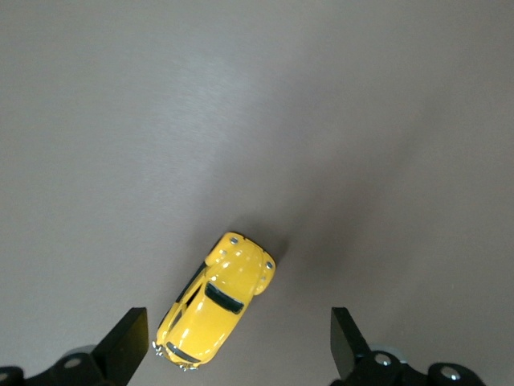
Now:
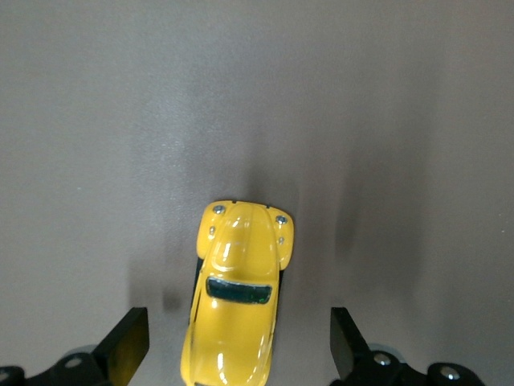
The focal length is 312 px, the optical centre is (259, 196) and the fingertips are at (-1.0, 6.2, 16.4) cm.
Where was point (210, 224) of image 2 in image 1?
[223, 248]
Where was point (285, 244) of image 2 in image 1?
[264, 281]
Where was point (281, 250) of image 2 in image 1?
[260, 283]
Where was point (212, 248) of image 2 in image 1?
[219, 264]
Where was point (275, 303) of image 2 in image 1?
[241, 316]
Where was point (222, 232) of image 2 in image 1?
[230, 257]
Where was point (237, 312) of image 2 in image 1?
[217, 312]
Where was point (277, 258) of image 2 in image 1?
[256, 287]
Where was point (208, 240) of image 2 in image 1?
[218, 257]
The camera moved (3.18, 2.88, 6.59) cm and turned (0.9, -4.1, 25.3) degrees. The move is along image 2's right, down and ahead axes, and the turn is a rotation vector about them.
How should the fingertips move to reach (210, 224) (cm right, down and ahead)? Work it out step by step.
Same point in image 1: (223, 248)
Lens distortion: small
Corrected for the turn = (223, 248) rotated by (-0.9, 4.1, -25.3) degrees = (271, 258)
Parallax in x = 271 - 210 = 61 px
Pixels from centre = 271 - 259 = 12 px
Depth = (focal length * move right - pixels from centre * move ahead) / parallax = (312 * 3.18 - 12 * 6.59) / 61 = (992.16 - 79.08) / 61 = 913.08 / 61 = 15.0 cm
Right of the camera = (x - centre x) * depth / focal length = (210 - 259) * 15.0 / 312 = -2.4 cm
Down from the camera = (y - centre y) * depth / focal length = (224 - 196) * 15.0 / 312 = 1.3 cm
From the fingertips = (right, down, depth) - fingertips = (-2.4, 1.3, 15.0) - (-1.0, 6.2, 16.4) = (-1.4, -4.9, -1.4) cm
Between the fingers? no
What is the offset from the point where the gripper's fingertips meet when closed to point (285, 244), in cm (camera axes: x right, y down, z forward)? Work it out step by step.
Same point in image 1: (264, 281)
Lens distortion: small
Corrected for the turn = (264, 281) rotated by (-0.9, 4.1, -25.3) degrees = (323, 272)
Parallax in x = 323 - 285 = 38 px
Pixels from centre = 323 - 259 = 64 px
Depth = (focal length * move right - pixels from centre * move ahead) / parallax = (312 * 3.18 - 64 * 6.59) / 38 = (992.16 - 421.76) / 38 = 570.4 / 38 = 15.0 cm
Right of the camera = (x - centre x) * depth / focal length = (285 - 259) * 15.0 / 312 = 1.2 cm
Down from the camera = (y - centre y) * depth / focal length = (244 - 196) * 15.0 / 312 = 2.3 cm
From the fingertips = (right, down, depth) - fingertips = (1.2, 2.3, 15.0) - (-1.0, 6.2, 16.4) = (2.2, -3.9, -1.4) cm
Between the fingers? no
